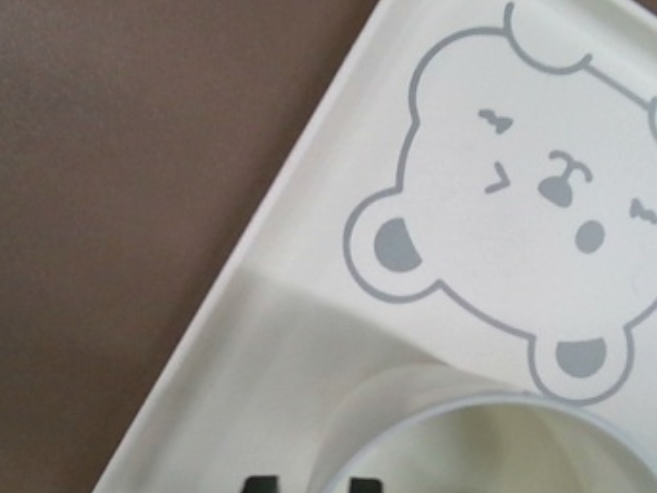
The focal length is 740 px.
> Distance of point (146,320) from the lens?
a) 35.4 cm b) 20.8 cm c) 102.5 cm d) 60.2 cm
b
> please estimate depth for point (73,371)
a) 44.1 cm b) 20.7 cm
b
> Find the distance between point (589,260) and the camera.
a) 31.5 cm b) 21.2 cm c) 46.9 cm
b
